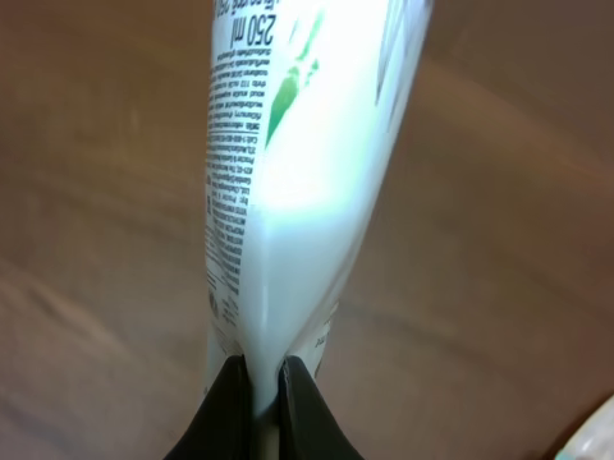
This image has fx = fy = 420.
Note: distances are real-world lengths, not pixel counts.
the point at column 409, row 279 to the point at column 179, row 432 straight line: 0.205 m
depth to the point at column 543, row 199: 0.395 m
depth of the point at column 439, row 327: 0.335 m
